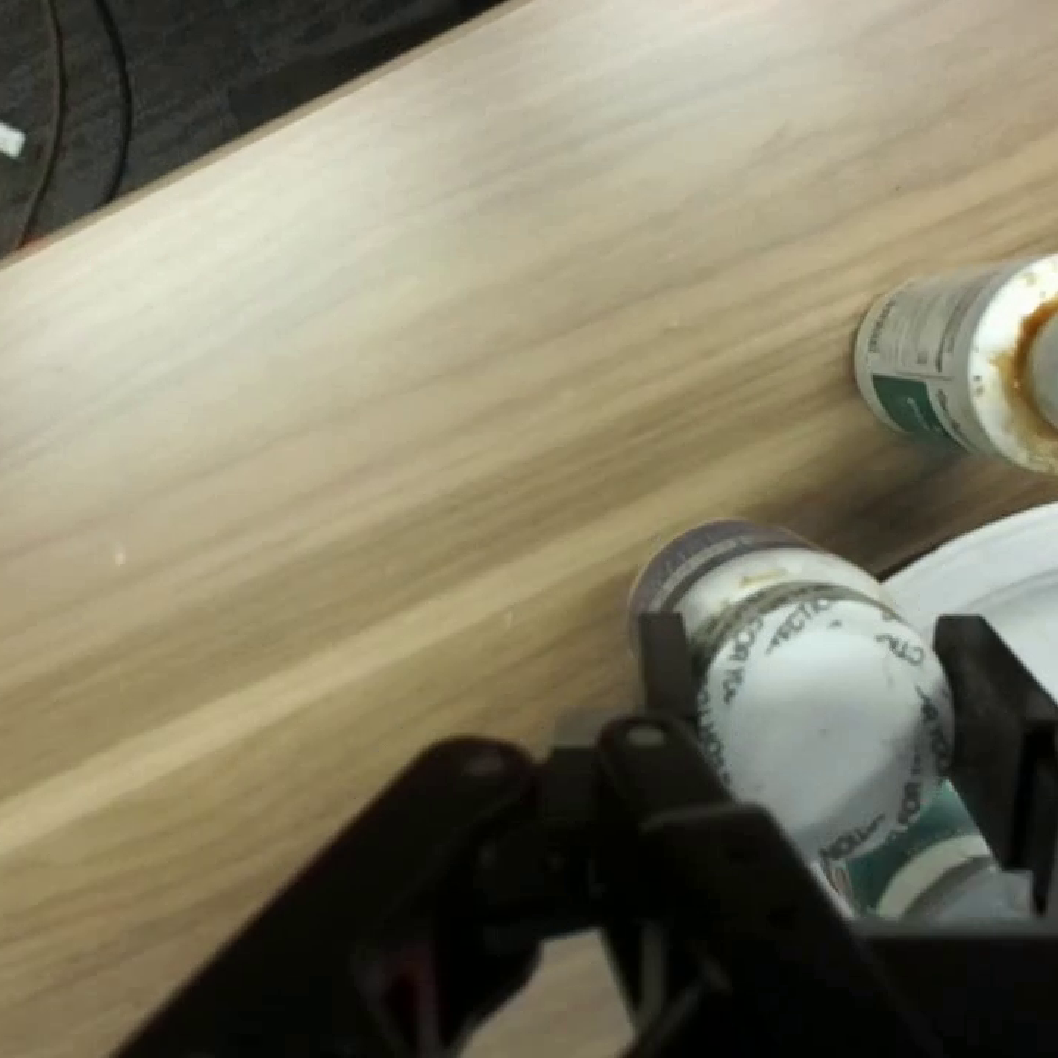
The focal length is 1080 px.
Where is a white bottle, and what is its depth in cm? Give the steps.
Pixel: (1035, 357)
Edge pixels: (1020, 261), (1054, 474)
Apparent span = √((1054 − 1020)² + (474 − 261)²) = 216 px
Actual span ≈ 4.0 cm
Depth = focal length × actual span / apparent span = 1080 × 4.0 / 216 = 20.0 cm
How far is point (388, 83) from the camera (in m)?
0.255
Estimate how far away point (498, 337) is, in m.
0.267
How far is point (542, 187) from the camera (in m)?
0.261
